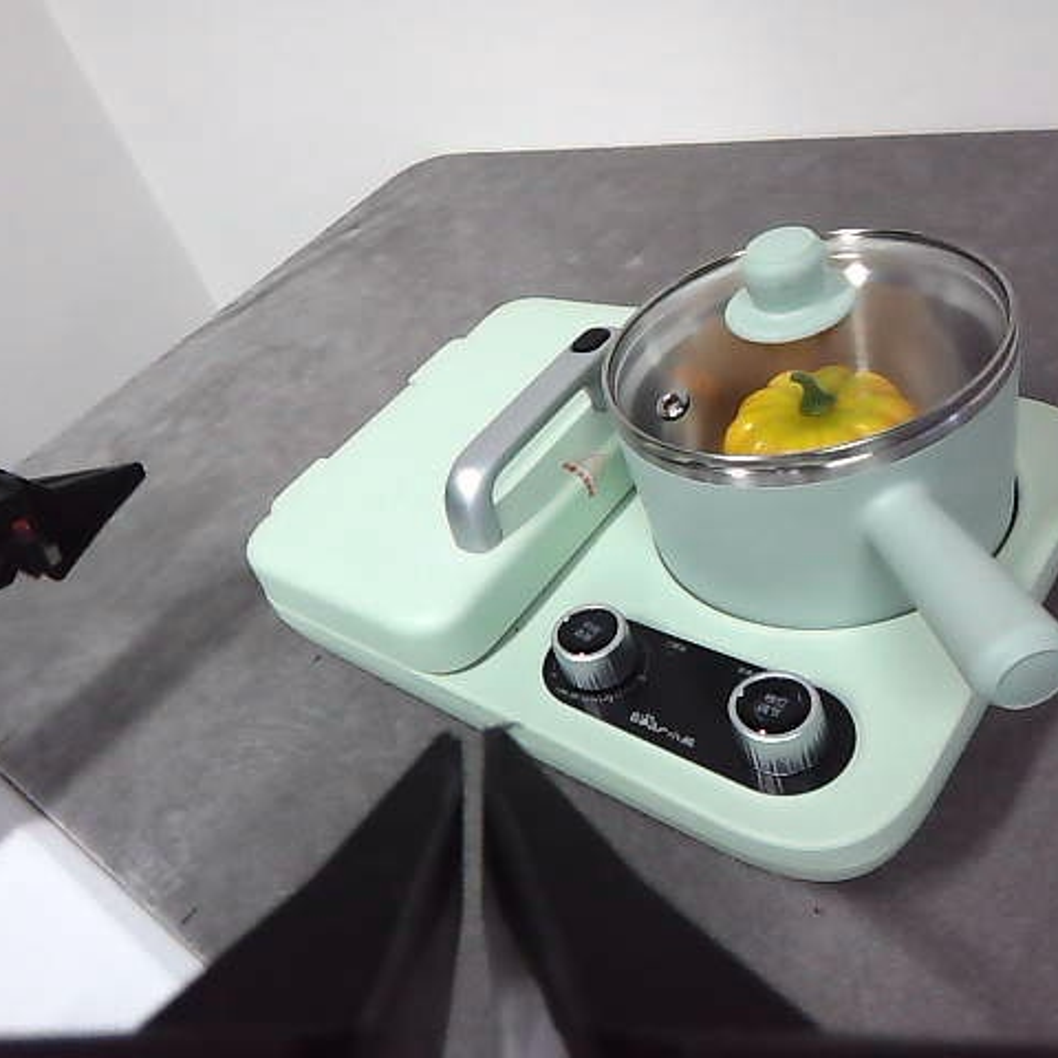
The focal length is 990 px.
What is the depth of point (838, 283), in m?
0.38
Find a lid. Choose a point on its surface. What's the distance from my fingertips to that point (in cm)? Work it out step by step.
Where the fingertips would meet: pixel (475, 764), depth ≈ 12.3 cm
Lid: pixel (862, 342), depth ≈ 40.0 cm
Ahead = object depth − fingertip depth = 40.0 − 12.3 = 27.7 cm
Right of the fingertips ≈ 15.7 cm
Down from the fingertips ≈ -10.3 cm
Straight-line distance = √(ahead² + right² + down²) = √(27.7² + 15.7² + (-10.3)²) = 33.5 cm
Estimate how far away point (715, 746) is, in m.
0.38
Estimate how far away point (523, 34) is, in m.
0.95
